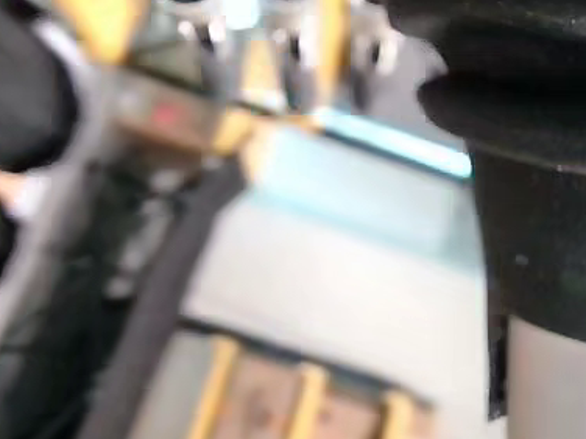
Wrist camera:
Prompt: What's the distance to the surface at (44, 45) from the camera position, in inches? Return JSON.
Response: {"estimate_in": 16.0}

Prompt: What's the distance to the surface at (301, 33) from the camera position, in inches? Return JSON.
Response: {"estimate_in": 5.1}

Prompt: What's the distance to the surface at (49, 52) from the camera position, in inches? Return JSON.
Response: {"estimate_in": 16.4}

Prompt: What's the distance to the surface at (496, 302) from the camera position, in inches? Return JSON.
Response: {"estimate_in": 2.7}

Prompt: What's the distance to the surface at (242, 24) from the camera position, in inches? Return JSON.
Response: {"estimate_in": 5.3}

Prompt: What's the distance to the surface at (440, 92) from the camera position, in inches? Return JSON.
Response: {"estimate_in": 2.5}

